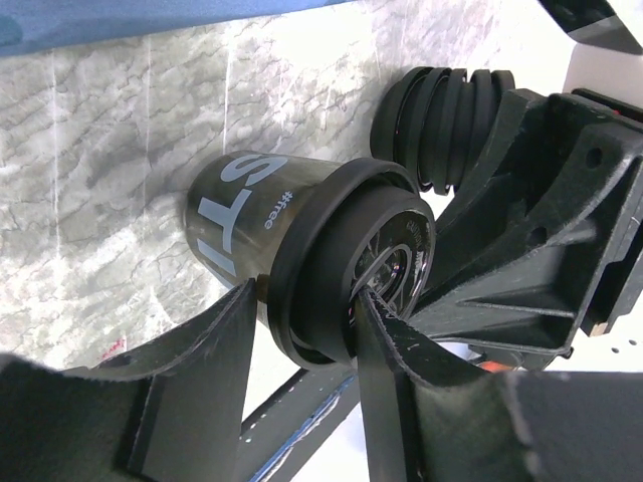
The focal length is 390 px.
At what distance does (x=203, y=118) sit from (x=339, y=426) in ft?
1.160

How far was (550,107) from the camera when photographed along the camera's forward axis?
0.544 ft

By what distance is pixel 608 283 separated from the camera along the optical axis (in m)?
0.169

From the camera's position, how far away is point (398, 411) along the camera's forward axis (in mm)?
60

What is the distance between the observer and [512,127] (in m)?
0.171

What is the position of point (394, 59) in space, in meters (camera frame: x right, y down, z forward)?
(0.053, -0.131, 0.280)

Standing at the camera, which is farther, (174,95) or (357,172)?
(174,95)

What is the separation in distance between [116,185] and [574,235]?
0.187m

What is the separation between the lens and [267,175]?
160 millimetres

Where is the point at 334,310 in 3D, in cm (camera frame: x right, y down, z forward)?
(0.4, 2.2, 12.7)

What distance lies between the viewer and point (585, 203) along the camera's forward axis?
0.448 ft

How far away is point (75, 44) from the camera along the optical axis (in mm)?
139

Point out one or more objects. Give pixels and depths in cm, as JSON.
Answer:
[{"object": "cup", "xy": [242, 211], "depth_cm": 15.7}]

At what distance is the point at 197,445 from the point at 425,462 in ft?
0.150

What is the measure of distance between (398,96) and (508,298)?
15.6 cm

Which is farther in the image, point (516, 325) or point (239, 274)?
point (516, 325)

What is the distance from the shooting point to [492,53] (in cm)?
39.6

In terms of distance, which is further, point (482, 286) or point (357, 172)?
point (482, 286)
